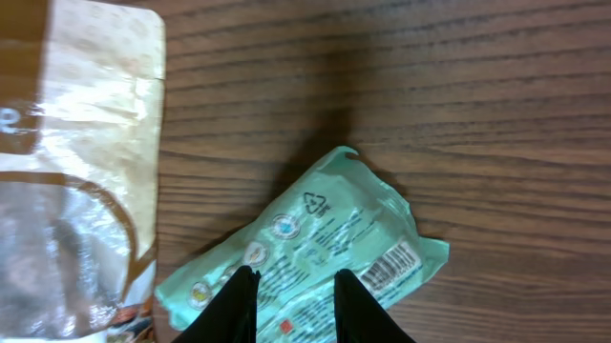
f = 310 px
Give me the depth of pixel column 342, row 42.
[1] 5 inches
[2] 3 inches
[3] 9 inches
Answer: 1
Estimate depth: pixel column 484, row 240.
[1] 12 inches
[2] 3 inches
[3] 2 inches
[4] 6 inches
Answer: 4
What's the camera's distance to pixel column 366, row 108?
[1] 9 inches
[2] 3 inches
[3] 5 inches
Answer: 3
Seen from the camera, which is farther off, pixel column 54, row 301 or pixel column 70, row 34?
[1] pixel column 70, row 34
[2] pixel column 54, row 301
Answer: 2
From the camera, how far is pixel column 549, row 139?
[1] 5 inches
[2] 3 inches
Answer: 1
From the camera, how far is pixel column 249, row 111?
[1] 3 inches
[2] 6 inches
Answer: 2
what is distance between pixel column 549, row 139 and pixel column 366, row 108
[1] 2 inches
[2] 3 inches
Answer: 2
